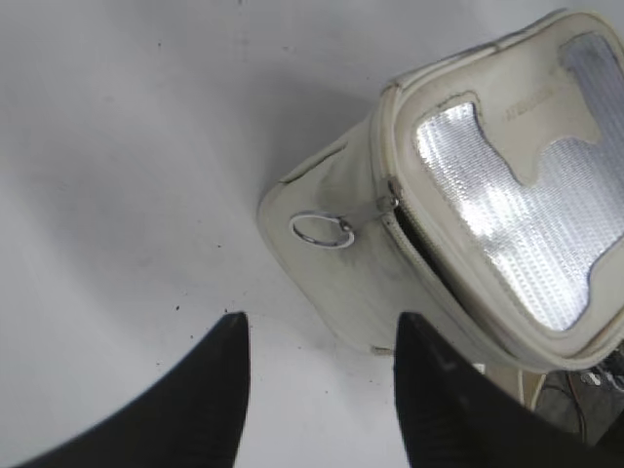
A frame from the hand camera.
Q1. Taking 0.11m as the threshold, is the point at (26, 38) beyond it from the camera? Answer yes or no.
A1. Yes.

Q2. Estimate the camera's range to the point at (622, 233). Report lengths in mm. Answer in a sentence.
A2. Measured from the camera, the point at (622, 233) is 232mm away.

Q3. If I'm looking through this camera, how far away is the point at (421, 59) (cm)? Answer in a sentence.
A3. Seen from the camera, the point at (421, 59) lies at a depth of 39.8cm.

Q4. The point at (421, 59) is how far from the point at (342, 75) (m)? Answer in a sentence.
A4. In the real scene, the point at (342, 75) and the point at (421, 59) are separated by 0.082m, point to point.

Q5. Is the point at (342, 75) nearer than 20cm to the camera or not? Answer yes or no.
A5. No.

